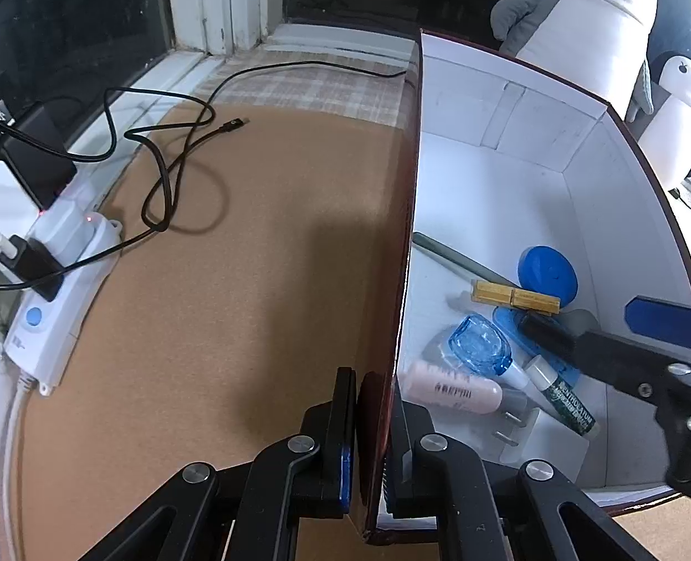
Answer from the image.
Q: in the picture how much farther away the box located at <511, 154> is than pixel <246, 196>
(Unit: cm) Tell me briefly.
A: About 5.0 cm.
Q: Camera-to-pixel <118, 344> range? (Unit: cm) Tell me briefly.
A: About 17.6 cm from the camera.
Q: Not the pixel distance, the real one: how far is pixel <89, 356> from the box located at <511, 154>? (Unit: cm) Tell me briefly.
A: About 38.9 cm, straight-line.
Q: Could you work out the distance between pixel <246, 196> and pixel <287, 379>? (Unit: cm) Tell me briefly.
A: Somewhere around 13.7 cm.
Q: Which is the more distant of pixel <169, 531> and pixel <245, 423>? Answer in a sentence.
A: Pixel <245, 423>, it's more distant.
